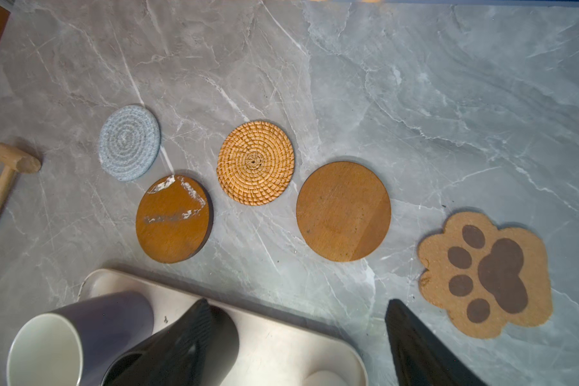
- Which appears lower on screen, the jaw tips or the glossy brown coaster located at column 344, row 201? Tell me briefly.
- In the image, the jaw tips appear lower than the glossy brown coaster located at column 344, row 201.
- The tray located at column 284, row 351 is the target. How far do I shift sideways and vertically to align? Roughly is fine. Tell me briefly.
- Jog 22 millimetres left and 182 millimetres down.
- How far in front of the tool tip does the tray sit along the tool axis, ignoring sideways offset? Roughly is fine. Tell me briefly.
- Approximately 83 millimetres.
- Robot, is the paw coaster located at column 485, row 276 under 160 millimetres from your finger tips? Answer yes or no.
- No
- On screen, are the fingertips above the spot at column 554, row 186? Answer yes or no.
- No.
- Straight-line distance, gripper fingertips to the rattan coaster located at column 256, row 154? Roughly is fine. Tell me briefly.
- Distance is 222 millimetres.
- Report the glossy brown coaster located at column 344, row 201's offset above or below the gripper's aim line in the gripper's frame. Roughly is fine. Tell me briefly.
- It's 39 millimetres down in the gripper's frame.
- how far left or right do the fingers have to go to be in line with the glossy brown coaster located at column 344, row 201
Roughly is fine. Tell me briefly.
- Something like 47 millimetres right.
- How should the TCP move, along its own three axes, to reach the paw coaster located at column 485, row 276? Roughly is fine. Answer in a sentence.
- The gripper should go 191 millimetres right, 90 millimetres down and 103 millimetres forward.
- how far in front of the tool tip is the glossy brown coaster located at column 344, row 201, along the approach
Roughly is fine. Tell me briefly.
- Around 159 millimetres to go.
